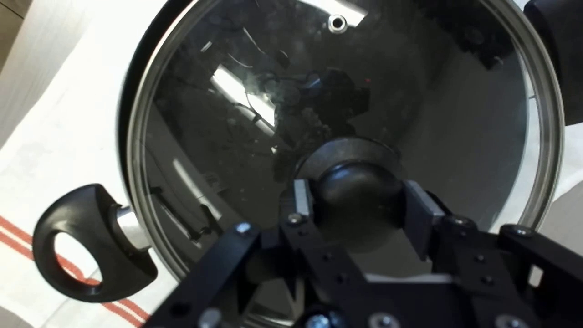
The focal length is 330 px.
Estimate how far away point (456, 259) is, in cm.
9.8
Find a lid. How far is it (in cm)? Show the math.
Location: (280, 75)
Edge pixels: (127, 147), (556, 87)
Size in the image = √((556 - 127)² + (147 - 87)²) = 433 px
Actual size ≈ 25.3 cm
Depth = focal length · actual size / size in the image = 330 · 25.3 / 433 = 19.3 cm
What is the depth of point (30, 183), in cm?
31.4
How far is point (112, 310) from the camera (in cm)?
37.2
